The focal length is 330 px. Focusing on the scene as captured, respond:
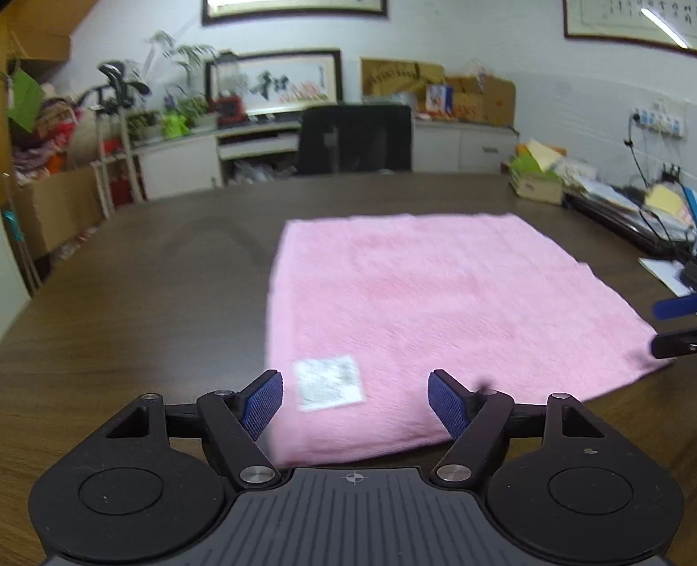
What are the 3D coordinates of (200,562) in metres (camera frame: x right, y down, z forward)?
(-0.024, 0.044, 0.035)

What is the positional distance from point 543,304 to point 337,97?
2.01 meters

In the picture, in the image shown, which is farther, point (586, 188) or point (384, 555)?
point (586, 188)

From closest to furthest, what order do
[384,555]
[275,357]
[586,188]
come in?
[384,555] → [275,357] → [586,188]

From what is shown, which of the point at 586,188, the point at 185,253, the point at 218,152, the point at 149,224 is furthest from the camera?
the point at 218,152

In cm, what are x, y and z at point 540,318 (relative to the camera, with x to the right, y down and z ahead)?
(15.9, 2.8, 24.4)

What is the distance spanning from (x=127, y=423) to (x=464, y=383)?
0.18m

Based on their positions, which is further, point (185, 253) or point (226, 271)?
point (185, 253)

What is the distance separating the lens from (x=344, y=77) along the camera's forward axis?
1836 mm

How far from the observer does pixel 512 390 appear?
0.597 ft

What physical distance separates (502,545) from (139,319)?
0.30 meters

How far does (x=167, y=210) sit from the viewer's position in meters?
0.52

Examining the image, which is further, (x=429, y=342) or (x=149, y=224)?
(x=149, y=224)

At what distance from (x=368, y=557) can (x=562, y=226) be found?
54.4cm

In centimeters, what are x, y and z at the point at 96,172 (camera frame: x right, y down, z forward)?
(-126.5, -56.7, 125.3)

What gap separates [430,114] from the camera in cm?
170.9

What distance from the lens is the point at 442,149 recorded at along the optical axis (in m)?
1.64

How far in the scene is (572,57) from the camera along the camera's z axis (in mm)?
1063

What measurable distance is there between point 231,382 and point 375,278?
160 millimetres

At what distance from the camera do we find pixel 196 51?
141.5 centimetres

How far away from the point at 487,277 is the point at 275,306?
0.20 metres

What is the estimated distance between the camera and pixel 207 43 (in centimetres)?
153.3

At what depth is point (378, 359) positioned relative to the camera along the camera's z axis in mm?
213
